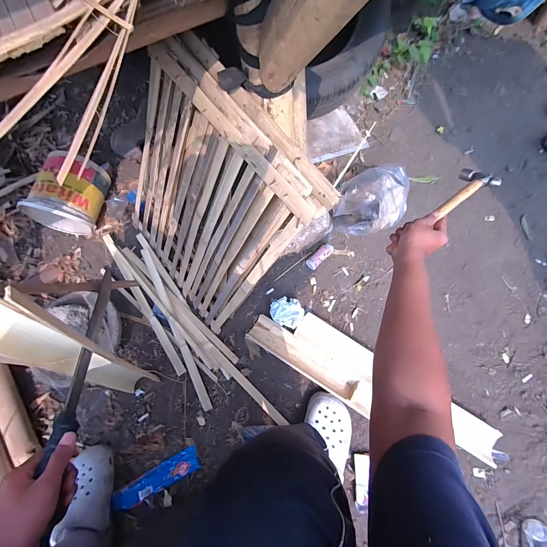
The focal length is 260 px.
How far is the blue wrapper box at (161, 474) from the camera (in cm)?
64.6
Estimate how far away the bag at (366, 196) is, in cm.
77.8
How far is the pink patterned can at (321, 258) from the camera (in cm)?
79.7
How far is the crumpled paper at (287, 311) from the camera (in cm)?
72.9
